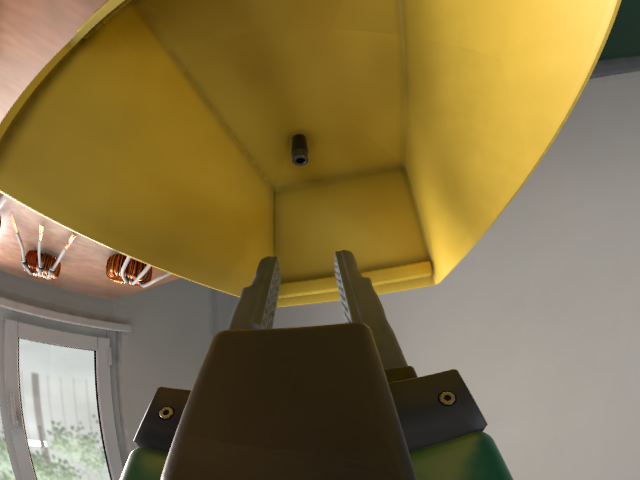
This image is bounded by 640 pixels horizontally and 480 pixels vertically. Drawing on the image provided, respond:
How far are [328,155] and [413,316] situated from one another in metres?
0.77

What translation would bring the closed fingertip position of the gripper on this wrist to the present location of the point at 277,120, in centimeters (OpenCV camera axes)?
(-2.4, -10.6, 1.9)

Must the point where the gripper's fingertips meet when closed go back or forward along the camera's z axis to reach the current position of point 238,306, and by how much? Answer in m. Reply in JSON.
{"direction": "back", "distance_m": 0.056}

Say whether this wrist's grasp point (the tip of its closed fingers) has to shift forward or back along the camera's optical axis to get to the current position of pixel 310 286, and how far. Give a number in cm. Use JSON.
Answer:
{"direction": "forward", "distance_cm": 6.1}

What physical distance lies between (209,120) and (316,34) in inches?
3.63

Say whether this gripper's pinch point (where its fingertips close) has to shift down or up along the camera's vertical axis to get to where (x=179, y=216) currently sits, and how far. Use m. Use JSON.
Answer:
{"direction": "up", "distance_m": 0.029}

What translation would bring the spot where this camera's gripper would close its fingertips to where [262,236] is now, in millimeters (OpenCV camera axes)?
(-43, -19, 66)

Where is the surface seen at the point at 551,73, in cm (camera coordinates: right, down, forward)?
(5.2, -3.7, 3.5)

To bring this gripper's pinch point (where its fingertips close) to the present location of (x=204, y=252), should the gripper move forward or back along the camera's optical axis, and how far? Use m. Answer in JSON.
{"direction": "back", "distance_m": 0.022}

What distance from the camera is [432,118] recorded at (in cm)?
13.2

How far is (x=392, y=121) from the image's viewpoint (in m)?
0.20

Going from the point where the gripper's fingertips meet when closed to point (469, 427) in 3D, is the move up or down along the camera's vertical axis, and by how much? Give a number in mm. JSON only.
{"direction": "down", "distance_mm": 24}

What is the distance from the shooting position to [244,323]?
3.94 inches

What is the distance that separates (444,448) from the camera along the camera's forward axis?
0.04 metres

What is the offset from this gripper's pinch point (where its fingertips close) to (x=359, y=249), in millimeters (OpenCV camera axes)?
(43, -8, 68)

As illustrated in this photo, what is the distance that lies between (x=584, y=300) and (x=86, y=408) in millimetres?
3516

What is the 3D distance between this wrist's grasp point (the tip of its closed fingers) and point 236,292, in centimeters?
5.3

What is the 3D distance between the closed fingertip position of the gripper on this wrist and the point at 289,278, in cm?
7.9

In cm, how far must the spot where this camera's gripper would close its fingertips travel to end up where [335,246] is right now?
7.8

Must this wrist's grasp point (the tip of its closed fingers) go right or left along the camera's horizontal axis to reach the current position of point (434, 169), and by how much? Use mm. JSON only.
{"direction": "right", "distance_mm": 81}
